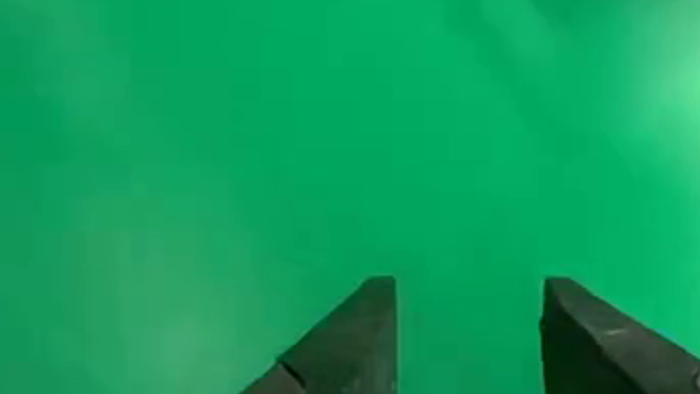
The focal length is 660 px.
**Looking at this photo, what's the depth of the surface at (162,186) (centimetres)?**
About 28.3 cm.

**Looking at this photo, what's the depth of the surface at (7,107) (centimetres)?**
About 29.4 cm.

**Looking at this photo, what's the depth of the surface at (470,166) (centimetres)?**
About 29.0 cm.

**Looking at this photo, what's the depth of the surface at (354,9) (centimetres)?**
About 31.5 cm.

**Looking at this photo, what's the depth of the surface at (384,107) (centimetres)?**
About 29.9 cm.

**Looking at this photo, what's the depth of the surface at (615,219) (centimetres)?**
About 28.3 cm.

